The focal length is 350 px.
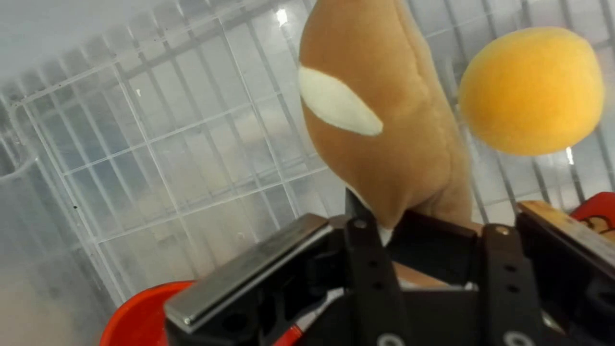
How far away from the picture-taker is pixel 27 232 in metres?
0.259

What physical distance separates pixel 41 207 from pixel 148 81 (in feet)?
0.438

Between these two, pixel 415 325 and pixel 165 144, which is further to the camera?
pixel 165 144

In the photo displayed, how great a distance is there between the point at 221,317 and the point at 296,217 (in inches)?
7.03

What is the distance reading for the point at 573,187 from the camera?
0.233 m

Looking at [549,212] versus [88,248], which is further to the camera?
[88,248]

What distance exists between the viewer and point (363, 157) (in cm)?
13.2

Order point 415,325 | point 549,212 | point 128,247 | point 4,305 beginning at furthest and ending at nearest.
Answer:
point 128,247 → point 4,305 → point 549,212 → point 415,325

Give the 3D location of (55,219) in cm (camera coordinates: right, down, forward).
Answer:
(-20.0, 3.6, 27.8)

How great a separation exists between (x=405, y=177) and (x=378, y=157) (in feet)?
0.040

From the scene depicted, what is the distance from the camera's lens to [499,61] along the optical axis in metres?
0.178

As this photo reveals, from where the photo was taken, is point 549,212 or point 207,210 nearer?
point 549,212

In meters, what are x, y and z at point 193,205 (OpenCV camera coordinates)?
(-0.089, 0.024, 0.271)

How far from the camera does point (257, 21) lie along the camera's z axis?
9.13 inches

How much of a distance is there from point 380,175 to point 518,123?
0.306ft

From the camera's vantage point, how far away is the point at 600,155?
0.740ft

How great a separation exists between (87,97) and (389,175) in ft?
0.785

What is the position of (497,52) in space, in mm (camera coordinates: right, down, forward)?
(96, -63, 181)

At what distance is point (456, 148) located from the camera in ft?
0.442

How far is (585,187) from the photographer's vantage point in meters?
0.231

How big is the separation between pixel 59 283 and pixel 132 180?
94 millimetres

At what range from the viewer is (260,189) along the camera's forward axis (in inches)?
10.28

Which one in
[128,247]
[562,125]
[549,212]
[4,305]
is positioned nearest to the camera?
[549,212]
